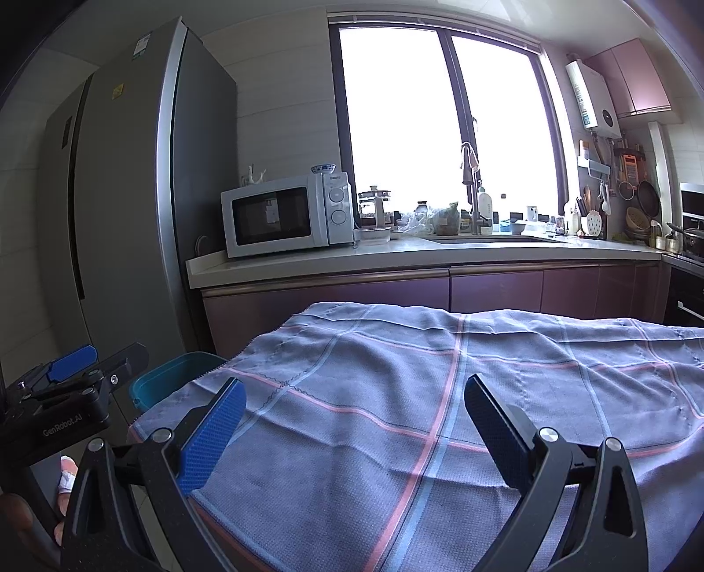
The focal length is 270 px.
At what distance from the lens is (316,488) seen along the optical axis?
16.1cm

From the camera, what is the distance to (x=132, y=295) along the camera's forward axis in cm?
61.1

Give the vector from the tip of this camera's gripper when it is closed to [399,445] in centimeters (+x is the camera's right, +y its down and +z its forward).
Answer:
(3.6, 7.7, 6.7)

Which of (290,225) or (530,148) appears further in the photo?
(530,148)

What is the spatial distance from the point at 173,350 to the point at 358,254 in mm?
607

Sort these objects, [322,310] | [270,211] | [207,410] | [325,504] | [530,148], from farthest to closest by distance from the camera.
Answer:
[530,148] > [270,211] > [322,310] > [325,504] > [207,410]

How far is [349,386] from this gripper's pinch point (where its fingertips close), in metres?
0.16

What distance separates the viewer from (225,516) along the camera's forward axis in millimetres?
129

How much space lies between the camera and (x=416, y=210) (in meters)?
1.22

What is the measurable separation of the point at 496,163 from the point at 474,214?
484mm

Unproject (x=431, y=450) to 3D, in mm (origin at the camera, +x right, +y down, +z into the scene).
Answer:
(61, 115, 186)

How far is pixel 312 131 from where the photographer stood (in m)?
1.08

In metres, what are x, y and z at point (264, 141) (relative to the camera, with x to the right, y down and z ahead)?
(-0.430, -0.786, 1.074)

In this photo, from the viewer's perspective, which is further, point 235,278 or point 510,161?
point 510,161

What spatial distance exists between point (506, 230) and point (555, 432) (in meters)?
1.37

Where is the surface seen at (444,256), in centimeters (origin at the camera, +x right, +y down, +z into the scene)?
(24.5, -13.1, 69.2)

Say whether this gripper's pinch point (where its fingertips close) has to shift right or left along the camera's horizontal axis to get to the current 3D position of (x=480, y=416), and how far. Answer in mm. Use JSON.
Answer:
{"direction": "right", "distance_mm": 48}

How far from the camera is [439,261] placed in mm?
697

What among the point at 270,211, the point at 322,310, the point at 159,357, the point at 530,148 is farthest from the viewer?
the point at 530,148

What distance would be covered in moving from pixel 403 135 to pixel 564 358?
1.34 metres

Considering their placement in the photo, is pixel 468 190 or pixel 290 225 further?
pixel 468 190

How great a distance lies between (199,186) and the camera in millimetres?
761

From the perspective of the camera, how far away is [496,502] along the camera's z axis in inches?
4.94

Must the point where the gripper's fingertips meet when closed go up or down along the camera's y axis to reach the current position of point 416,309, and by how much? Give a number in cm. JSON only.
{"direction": "up", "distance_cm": 3.0}

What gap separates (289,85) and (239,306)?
112.9 cm

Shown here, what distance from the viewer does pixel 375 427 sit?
8.58 inches

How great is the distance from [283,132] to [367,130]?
17.18 inches
